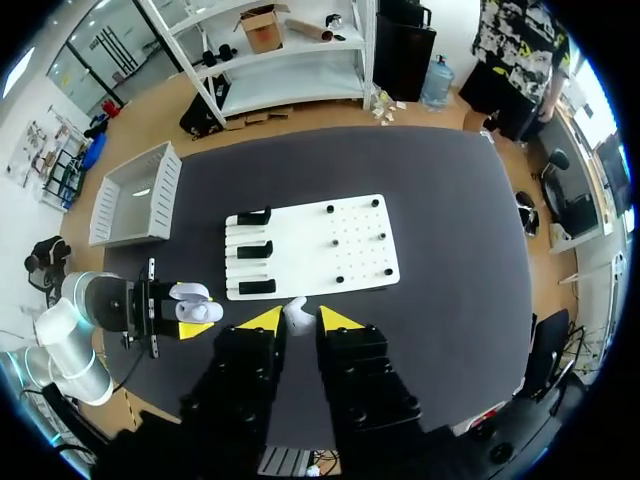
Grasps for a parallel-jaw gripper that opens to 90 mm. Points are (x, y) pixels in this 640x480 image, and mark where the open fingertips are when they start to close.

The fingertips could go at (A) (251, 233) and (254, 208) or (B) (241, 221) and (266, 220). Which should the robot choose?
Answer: A

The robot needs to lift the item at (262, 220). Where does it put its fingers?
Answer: [[257, 209], [257, 231]]

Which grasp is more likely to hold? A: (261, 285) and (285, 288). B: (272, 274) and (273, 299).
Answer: B

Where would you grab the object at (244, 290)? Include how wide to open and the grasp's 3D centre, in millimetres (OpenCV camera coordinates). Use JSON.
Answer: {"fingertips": [[261, 275], [263, 300]], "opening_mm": 42, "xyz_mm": [-76, 91, 342]}

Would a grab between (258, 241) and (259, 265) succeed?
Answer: Yes

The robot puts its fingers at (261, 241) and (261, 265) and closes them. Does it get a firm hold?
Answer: Yes

